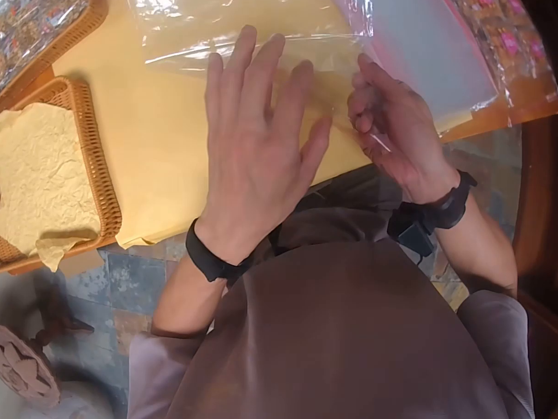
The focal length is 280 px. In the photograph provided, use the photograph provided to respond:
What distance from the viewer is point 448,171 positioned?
0.757 ft

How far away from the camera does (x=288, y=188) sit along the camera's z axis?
21.1cm

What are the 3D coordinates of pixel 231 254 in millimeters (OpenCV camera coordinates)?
(-40, 39, 239)

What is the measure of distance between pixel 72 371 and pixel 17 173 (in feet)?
5.284

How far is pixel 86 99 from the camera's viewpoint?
30.2 centimetres

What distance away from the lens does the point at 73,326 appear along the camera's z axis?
1.152 metres

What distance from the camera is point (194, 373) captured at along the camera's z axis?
24.7cm

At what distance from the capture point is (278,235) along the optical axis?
0.506 meters

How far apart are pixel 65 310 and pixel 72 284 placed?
0.636 feet

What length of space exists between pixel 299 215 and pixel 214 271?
12.37 inches

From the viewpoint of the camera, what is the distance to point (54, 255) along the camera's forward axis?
0.291m

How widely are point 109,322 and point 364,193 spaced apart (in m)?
1.327

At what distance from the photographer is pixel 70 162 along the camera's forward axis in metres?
0.318

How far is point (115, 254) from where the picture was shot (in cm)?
109.9

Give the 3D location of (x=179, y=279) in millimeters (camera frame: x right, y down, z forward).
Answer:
(-100, 71, 271)

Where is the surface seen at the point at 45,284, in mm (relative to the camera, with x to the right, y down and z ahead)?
(-1226, 402, 1093)

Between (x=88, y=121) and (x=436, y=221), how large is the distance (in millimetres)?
438
